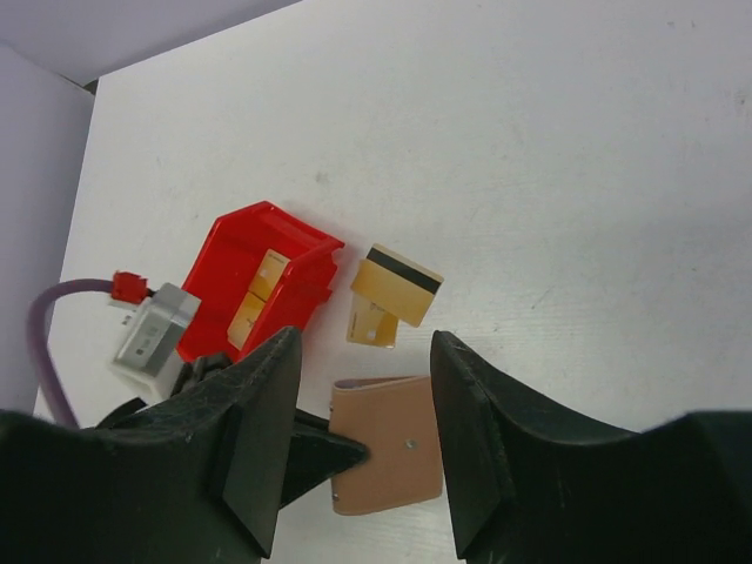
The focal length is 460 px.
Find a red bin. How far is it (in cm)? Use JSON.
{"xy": [241, 235], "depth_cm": 49.7}
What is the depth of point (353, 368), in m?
0.454
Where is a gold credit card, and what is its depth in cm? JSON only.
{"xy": [395, 282], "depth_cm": 45.3}
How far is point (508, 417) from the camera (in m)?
0.076
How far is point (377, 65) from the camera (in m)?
0.519
